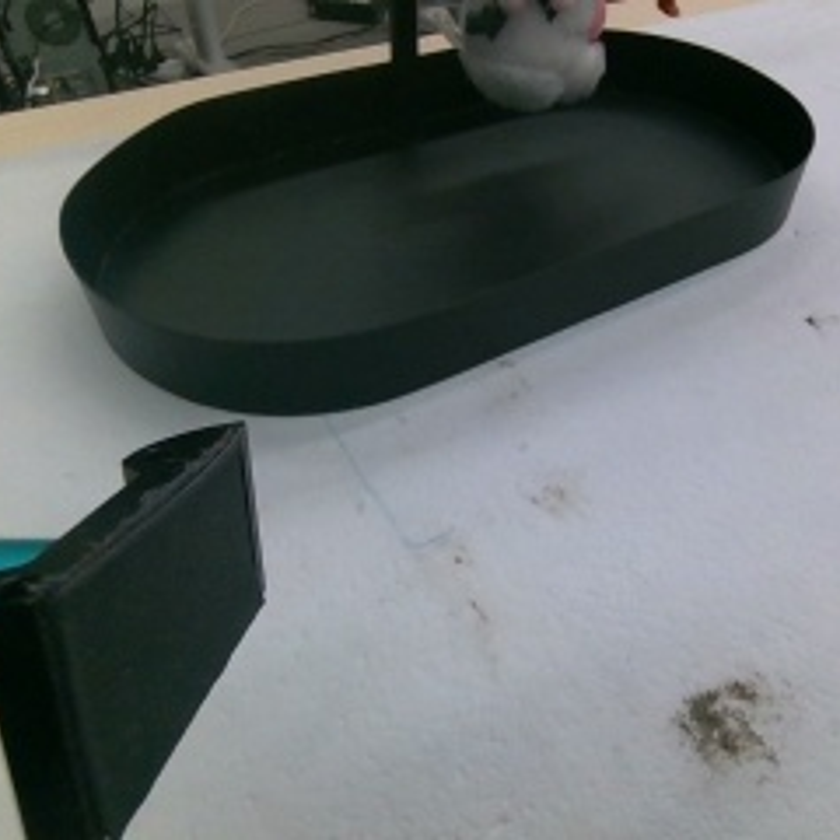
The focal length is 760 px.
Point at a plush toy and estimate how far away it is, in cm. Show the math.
Location: (530, 43)
Edges: (460, 56), (603, 56)
Size in the image = 603 - 460 = 143 px
Actual size ≈ 6.0 cm
Distance = focal length * actual size / size in the image = 760 * 6.0 / 143 = 31.9 cm
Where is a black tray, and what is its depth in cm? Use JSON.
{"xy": [348, 229], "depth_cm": 29.6}
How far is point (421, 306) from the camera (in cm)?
26.9
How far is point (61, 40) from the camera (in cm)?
133.6
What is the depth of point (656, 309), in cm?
27.8
